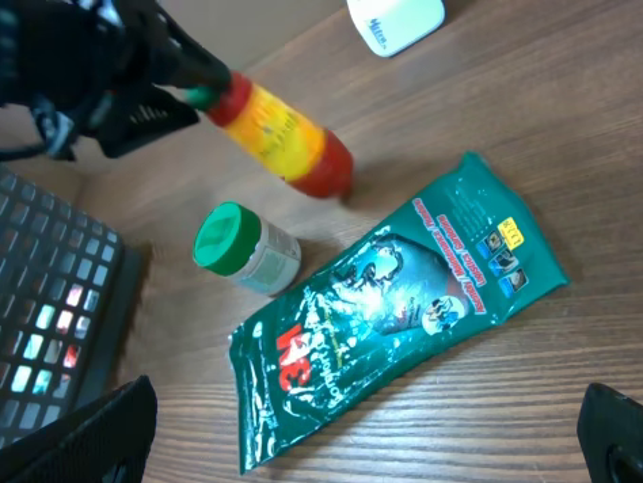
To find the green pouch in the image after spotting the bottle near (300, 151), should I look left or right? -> right
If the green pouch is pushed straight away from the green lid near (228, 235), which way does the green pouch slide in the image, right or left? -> right
